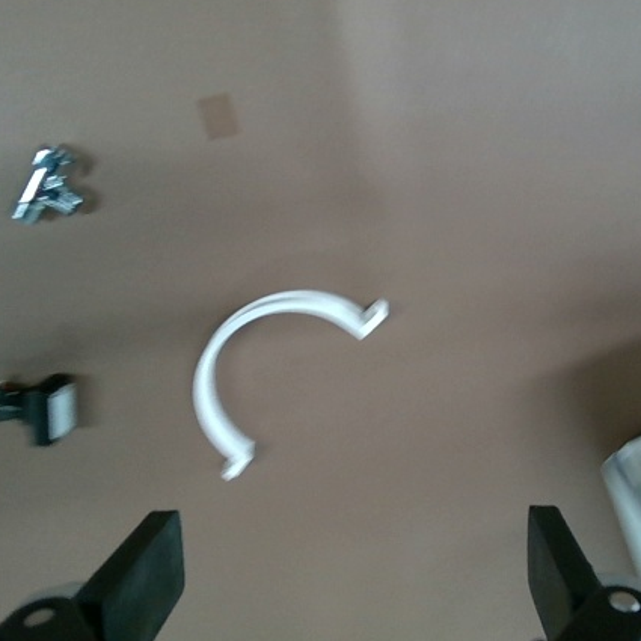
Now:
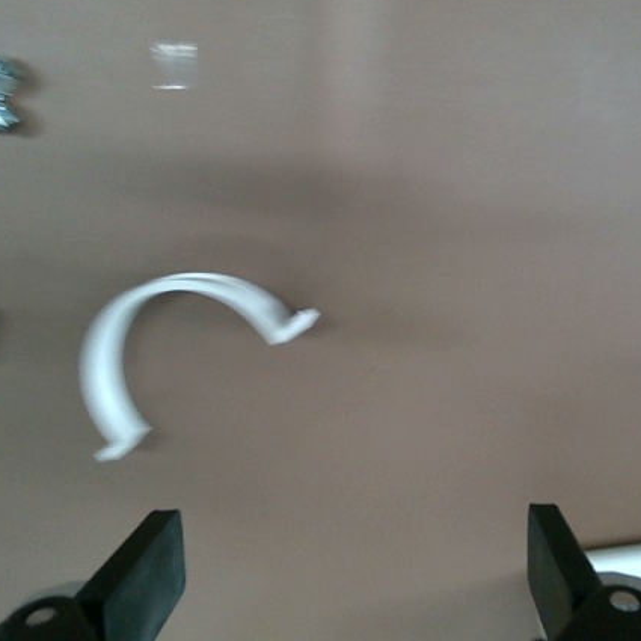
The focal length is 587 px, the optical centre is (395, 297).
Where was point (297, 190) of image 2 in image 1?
[349, 202]
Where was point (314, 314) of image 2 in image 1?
[385, 304]
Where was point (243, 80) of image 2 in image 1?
[283, 118]
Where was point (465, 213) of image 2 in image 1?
[494, 187]
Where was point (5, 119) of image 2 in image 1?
[70, 202]
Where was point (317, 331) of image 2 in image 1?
[391, 318]
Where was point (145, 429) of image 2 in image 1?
[252, 443]
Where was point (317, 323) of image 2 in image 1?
[390, 311]
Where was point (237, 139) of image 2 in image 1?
[288, 170]
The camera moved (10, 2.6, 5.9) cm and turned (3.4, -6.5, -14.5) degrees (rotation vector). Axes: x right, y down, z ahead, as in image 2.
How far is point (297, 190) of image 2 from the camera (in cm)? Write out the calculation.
Same point in image 1: (349, 202)
Lens distortion: small
Without the rotation = (349, 202) rotated by (-3.4, 6.5, 14.5) degrees = (436, 237)
Disparity in x = 436 − 297 = 139 px
Pixels from centre = 436 − 395 = 41 px
Depth = (focal length × move right − pixels from centre × move ahead) / disparity = (587 × 10 − 41 × 5.9) / 139 = (5870 − 241.9) / 139 = 5628.1 / 139 = 40.5 cm
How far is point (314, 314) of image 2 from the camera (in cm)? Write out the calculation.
Same point in image 1: (385, 304)
Lens distortion: small
Without the rotation = (385, 304) rotated by (-3.4, 6.5, 14.5) degrees = (445, 344)
Disparity in x = 445 − 314 = 131 px
Pixels from centre = 445 − 395 = 50 px
Depth = (focal length × move right − pixels from centre × move ahead) / disparity = (587 × 10 − 50 × 5.9) / 131 = (5870 − 295) / 131 = 5575 / 131 = 42.6 cm
